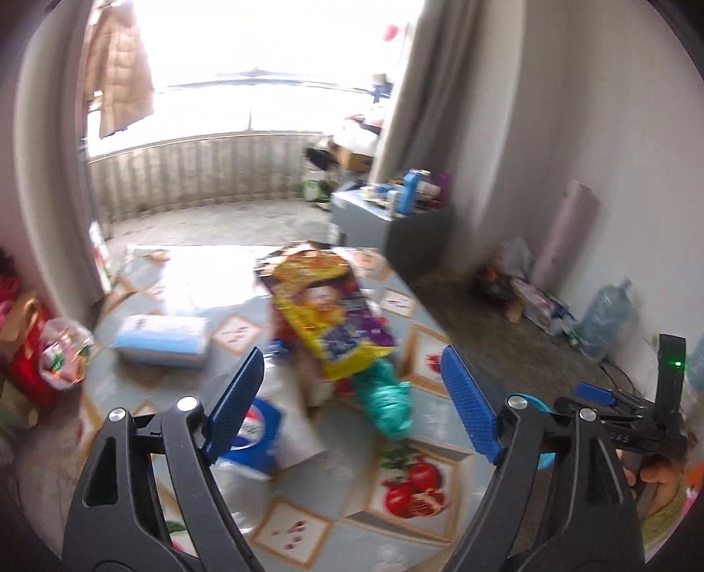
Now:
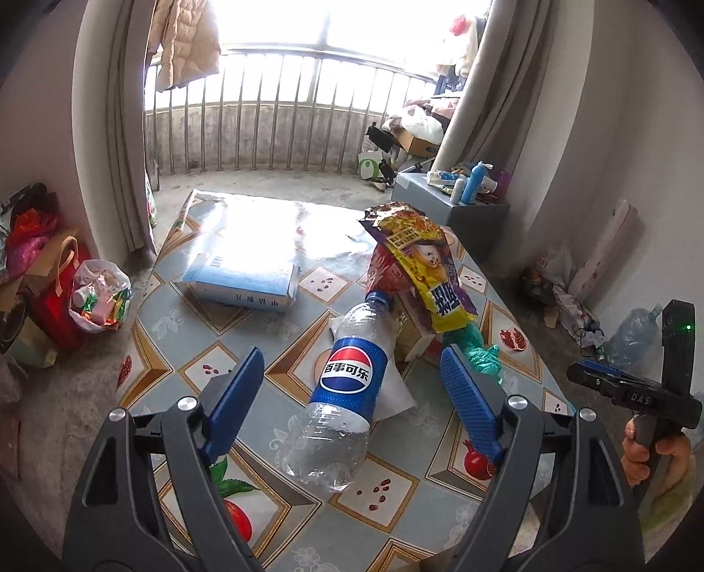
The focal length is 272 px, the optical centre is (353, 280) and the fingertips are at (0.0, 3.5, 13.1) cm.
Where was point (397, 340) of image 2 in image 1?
[302, 387]
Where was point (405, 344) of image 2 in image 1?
[308, 390]
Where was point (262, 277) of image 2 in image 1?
[177, 337]
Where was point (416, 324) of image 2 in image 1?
[314, 371]
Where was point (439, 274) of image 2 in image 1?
[332, 317]
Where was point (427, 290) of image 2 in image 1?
[313, 339]
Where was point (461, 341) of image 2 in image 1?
[370, 379]
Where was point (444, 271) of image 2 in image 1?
[341, 312]
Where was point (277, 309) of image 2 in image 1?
[192, 366]
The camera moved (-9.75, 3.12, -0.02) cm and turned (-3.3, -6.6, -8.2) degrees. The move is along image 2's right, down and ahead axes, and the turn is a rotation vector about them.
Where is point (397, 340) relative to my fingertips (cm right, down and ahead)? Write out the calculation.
Match in image 1: (302, 387)
Lens distortion: too large to triangulate
Depth by eye ≈ 32.8 cm
Right of the camera ≈ 5.5 cm
Down from the camera ≈ 7.5 cm
From the fingertips = (right, down, depth) − fingertips = (5.5, 7.5, 32.8) − (0.0, 3.5, 13.1) = (5.5, 4.0, 19.7) cm
Would closing now pinch that exact spot? no
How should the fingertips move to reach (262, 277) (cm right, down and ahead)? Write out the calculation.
Match in image 1: (177, 337)
Lens distortion: too large to triangulate
Depth by eye ≈ 35.0 cm
Right of the camera ≈ -12.2 cm
Down from the camera ≈ -0.4 cm
From the fingertips = (right, down, depth) − fingertips = (-12.2, -0.4, 35.0) − (0.0, 3.5, 13.1) = (-12.2, -3.9, 21.9) cm
Would closing now pinch that exact spot? no
